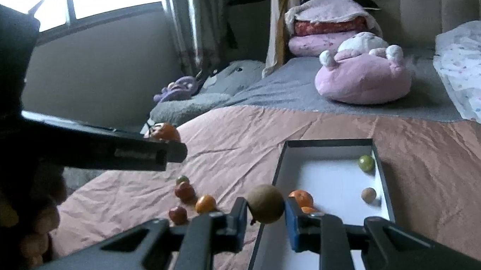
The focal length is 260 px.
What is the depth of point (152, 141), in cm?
16.0
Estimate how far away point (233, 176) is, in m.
0.52
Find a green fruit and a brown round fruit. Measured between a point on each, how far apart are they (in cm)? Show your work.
Green fruit: at (364, 161), depth ≈ 46.1 cm
Brown round fruit: at (266, 204), depth ≈ 13.6 cm
Offset across the image ≈ 18.6 cm
Depth offset = 46.1 − 13.6 = 32.5 cm
Total distance = √(offset across the image² + depth offset²) = √(18.6² + 32.5²) = 37.4 cm
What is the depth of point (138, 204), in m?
0.45
